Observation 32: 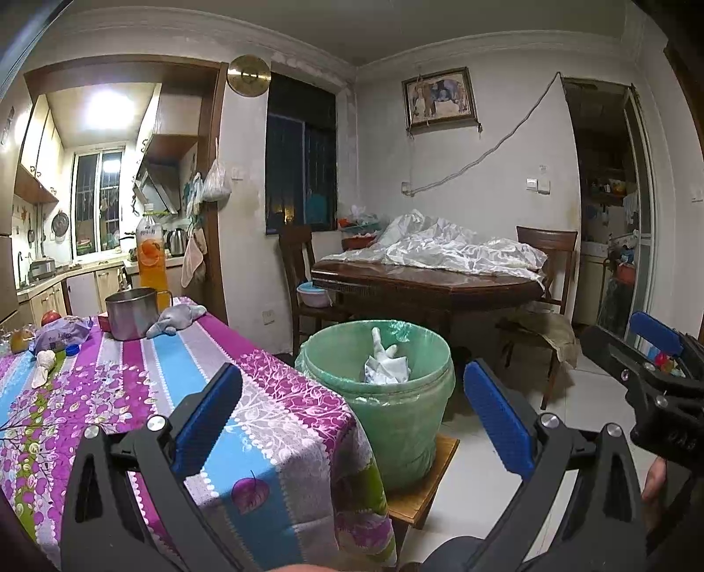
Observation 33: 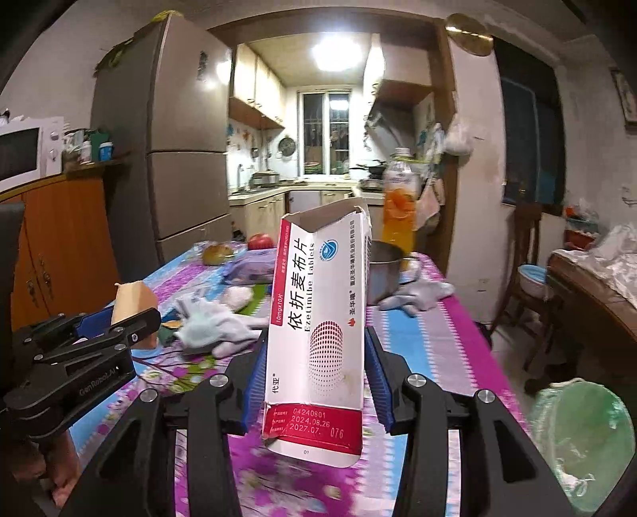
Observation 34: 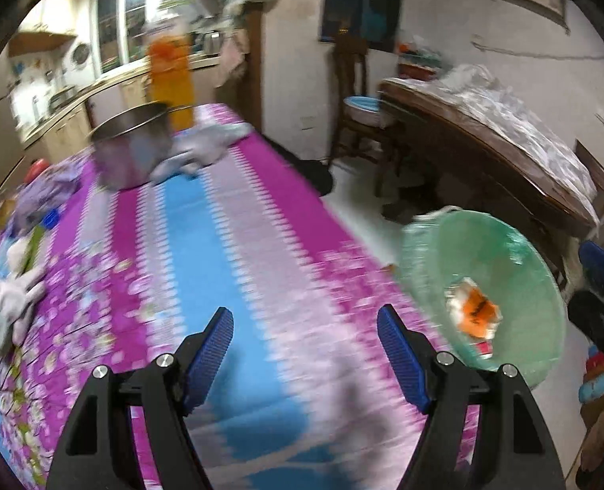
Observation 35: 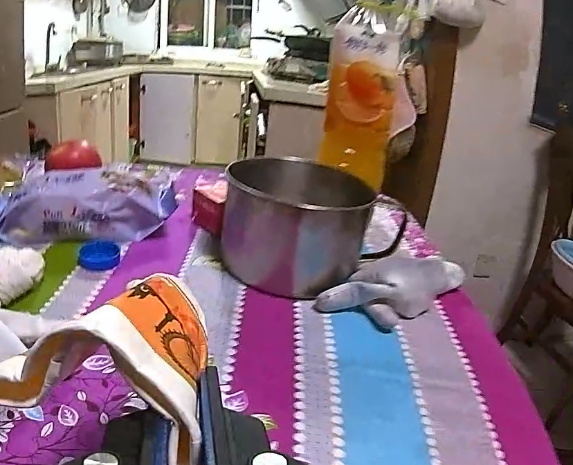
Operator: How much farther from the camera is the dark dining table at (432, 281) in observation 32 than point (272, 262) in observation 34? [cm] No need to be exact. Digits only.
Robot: 62
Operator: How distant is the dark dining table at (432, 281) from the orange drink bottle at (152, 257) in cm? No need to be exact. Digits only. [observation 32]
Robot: 82
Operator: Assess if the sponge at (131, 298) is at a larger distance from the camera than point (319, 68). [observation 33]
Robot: No.
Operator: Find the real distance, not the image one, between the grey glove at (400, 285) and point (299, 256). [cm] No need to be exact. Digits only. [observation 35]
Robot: 9
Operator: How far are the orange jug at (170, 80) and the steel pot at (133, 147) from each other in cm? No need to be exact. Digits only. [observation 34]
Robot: 19
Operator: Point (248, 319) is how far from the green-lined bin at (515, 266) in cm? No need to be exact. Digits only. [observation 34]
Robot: 38
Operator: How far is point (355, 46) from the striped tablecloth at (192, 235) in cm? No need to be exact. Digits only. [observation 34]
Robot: 160
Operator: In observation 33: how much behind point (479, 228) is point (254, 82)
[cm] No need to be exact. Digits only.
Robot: 53
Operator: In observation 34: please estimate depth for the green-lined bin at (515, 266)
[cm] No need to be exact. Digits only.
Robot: 27
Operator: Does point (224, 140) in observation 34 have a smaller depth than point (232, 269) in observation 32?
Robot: Yes.
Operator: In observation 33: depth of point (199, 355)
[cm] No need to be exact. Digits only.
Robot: 31
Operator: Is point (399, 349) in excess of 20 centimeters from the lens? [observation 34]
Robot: No.
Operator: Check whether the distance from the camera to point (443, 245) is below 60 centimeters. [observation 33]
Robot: No.
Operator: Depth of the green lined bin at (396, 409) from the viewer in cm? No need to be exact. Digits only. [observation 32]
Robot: 32
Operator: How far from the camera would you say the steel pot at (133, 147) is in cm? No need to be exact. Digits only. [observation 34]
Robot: 24
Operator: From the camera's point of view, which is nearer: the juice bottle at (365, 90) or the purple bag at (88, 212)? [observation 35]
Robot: purple bag
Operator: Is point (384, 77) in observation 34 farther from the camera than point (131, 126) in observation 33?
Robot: Yes.
